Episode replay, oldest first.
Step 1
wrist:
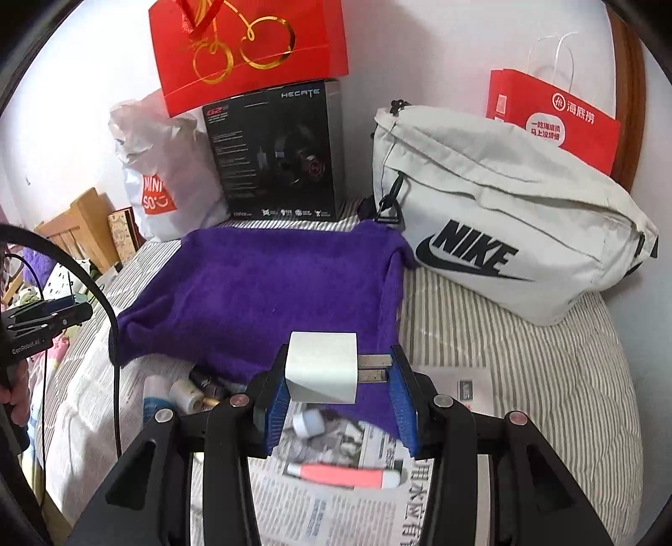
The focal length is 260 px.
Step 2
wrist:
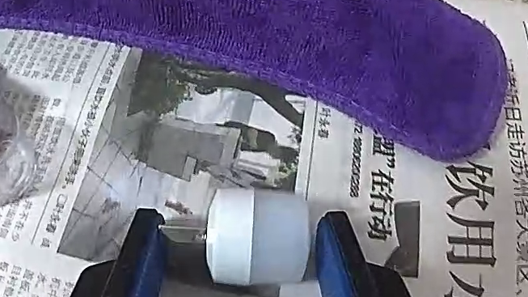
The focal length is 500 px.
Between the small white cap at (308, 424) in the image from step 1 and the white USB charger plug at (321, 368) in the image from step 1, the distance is 0.119 m.
